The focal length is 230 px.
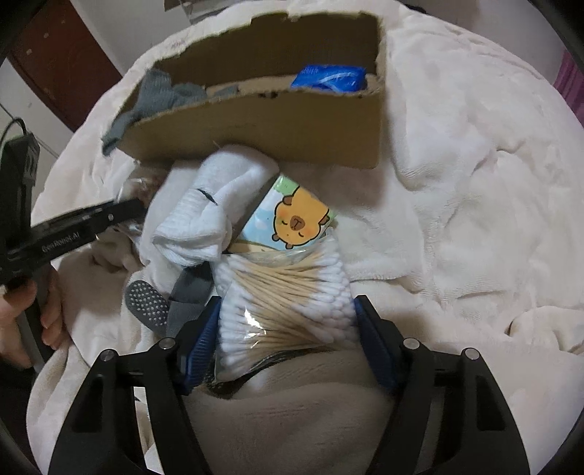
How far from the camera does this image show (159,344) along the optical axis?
70 millimetres

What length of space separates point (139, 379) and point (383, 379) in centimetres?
9.1

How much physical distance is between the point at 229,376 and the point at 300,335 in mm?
40

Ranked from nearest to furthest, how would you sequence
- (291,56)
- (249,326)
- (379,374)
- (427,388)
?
1. (427,388)
2. (379,374)
3. (249,326)
4. (291,56)

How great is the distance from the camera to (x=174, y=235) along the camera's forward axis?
0.361ft

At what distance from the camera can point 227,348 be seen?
0.093m

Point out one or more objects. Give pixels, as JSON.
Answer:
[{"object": "grey dotted sock", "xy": [150, 303]}, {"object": "white sock", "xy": [212, 212]}, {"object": "capybara tissue pack", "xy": [296, 219]}, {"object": "beige blanket", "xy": [292, 409]}]

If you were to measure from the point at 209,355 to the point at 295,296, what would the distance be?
0.164ft

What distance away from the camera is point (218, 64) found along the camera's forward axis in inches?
7.55

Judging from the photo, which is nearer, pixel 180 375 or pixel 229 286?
pixel 180 375

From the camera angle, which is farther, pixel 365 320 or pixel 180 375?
pixel 365 320

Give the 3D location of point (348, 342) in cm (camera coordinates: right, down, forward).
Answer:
(2.9, 4.9, 9.9)

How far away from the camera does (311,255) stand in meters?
0.121

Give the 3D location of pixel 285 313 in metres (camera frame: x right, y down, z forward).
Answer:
(-0.002, 0.034, 0.102)

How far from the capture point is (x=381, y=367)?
0.234 feet

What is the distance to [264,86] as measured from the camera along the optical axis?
19.9 cm

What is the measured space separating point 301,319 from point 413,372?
0.188ft

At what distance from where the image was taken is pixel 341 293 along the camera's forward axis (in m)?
0.109
